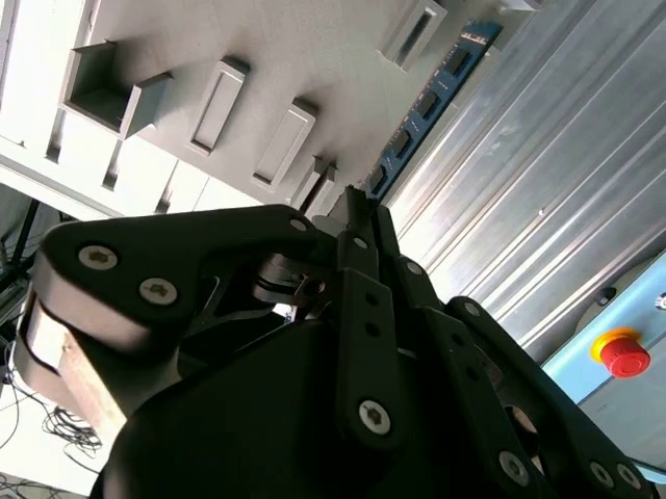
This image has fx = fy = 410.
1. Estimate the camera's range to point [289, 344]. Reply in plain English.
Roughly 79 mm.
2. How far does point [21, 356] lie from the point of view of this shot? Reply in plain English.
Approximately 83 mm.
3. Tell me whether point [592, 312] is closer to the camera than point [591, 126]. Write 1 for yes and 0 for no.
0
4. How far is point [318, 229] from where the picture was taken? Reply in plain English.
Approximately 130 mm.
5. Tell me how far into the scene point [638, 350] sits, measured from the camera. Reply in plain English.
Depth: 289 mm.
